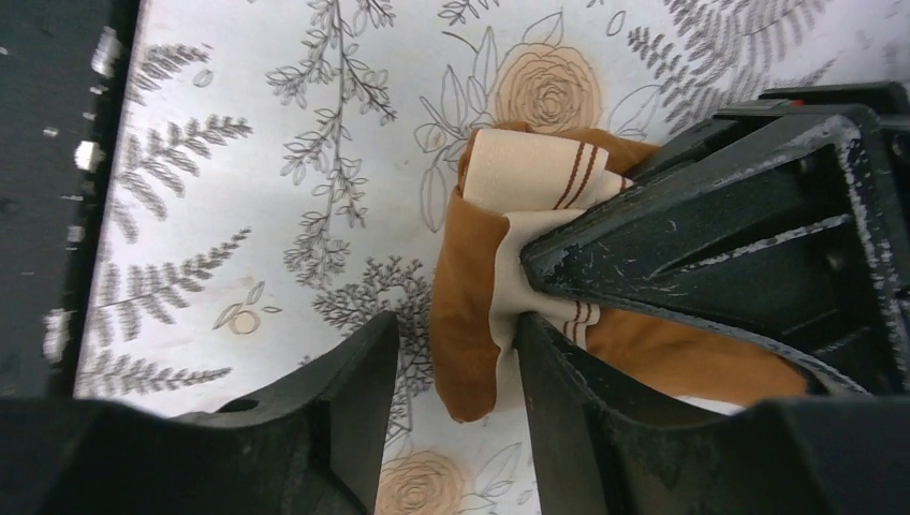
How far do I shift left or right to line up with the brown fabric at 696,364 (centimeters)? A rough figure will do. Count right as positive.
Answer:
9
